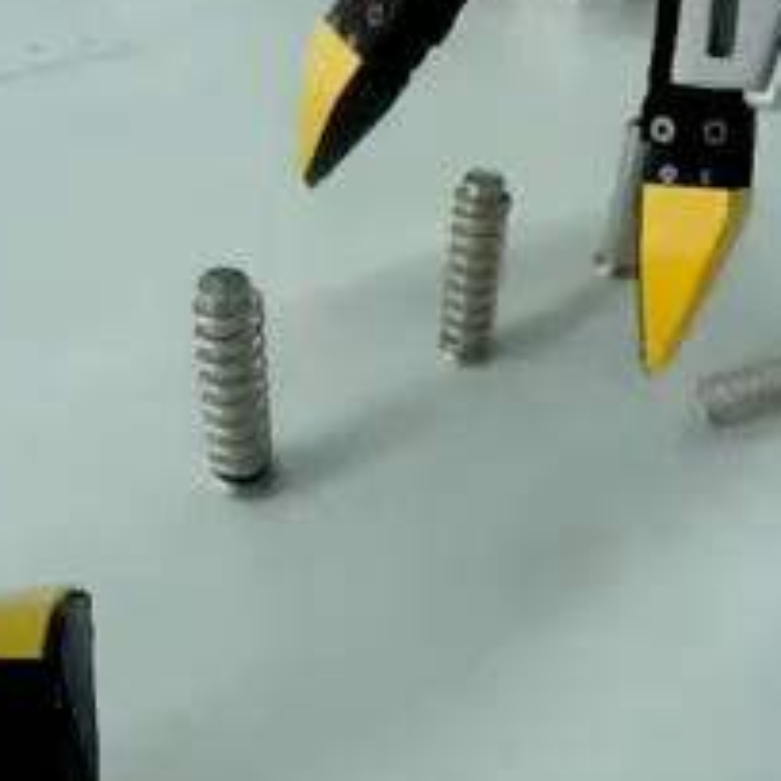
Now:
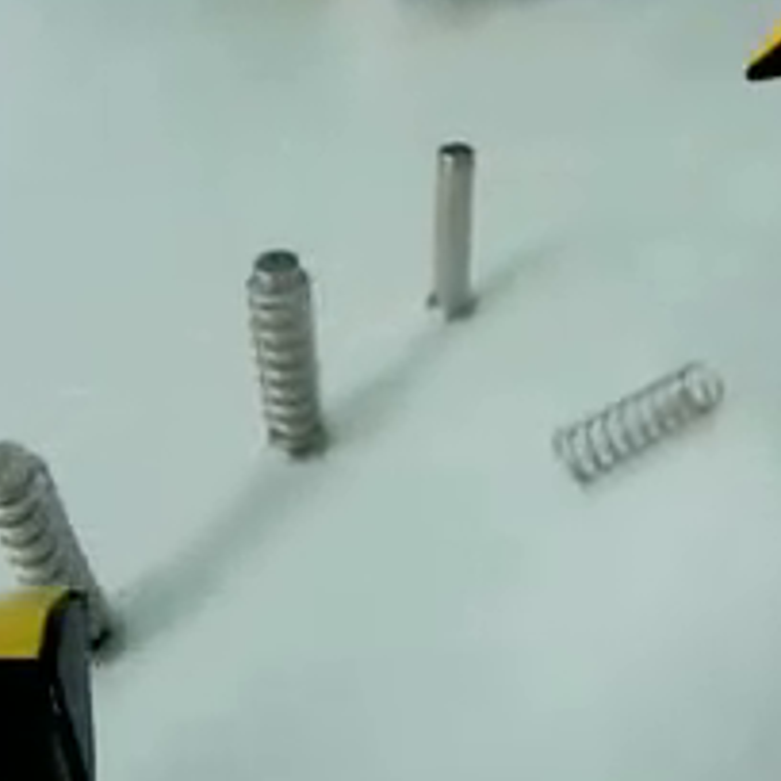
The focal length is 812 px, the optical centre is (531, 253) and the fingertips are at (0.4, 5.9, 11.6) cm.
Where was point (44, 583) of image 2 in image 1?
[220, 409]
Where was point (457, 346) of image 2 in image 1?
[616, 299]
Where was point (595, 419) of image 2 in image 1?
[736, 373]
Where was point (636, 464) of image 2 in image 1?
[766, 420]
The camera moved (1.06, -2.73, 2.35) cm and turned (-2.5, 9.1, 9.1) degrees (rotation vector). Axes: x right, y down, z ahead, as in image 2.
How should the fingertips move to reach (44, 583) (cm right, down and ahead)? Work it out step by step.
In image 1: (220, 409)
Lens distortion: too large to triangulate
Estimated depth ≈ 13.1 cm
Right of the camera ≈ -9.7 cm
Down from the camera ≈ 6.6 cm
From the fingertips = (right, down, depth) − fingertips = (-9.7, 6.6, 13.1) − (0.4, 5.9, 11.6) = (-10.1, 0.7, 1.5) cm
Would closing now pinch that exact spot? no
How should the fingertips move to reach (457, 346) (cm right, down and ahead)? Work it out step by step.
In image 1: (616, 299)
Lens distortion: small
With the camera's turn undone = (616, 299) rotated by (2.5, -9.1, -9.1) degrees = (491, 260)
Shift in y = 260 − 346 = -86 px
Pixels from centre = 260 − 253 = 7 px
Depth = (focal length × move down − pixels from centre × move ahead) ÷ shift = (812 × (-2.73) − 7 × 2.35) ÷ (-86) = (-2216.76 − 16.45) ÷ (-86) = -2233.21 ÷ (-86) = 26.0 cm
Right of the camera = (x − centre x) × depth ÷ focal length = (457 − 531) × 26.0 ÷ 812 = -2.4 cm
Down from the camera = (y − centre y) × depth ÷ focal length = (346 − 253) × 26.0 ÷ 812 = 3.0 cm
From the fingertips = (right, down, depth) − fingertips = (-2.4, 3.0, 26.0) − (0.4, 5.9, 11.6) = (-2.8, -2.9, 14.4) cm
Would closing now pinch that exact spot? no
